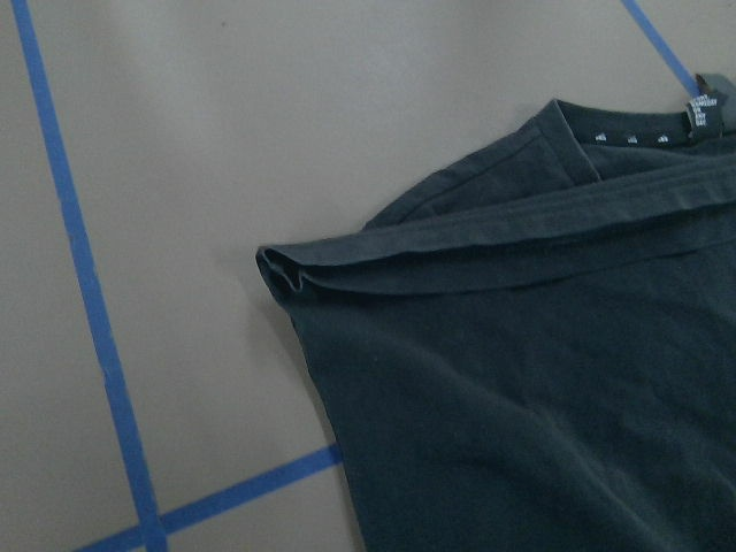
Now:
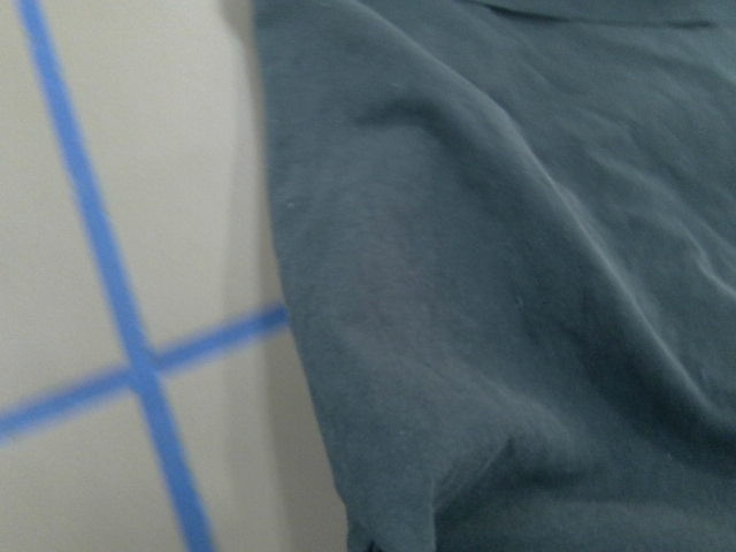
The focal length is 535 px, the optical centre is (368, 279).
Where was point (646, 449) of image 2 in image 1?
out of view
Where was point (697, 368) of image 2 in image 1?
out of view
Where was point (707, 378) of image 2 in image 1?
out of view
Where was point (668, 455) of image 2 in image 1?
out of view
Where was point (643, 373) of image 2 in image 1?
out of view
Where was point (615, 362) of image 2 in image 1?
out of view
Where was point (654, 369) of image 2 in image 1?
out of view
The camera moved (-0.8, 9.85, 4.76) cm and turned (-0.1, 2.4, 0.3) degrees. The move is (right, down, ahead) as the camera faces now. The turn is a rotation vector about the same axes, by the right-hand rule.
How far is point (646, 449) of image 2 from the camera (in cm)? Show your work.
In image 1: out of view, so can't triangulate
Estimated depth ~ 20.8 cm
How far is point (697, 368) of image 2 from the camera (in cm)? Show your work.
In image 1: out of view, so can't triangulate
Estimated depth ~ 21.9 cm
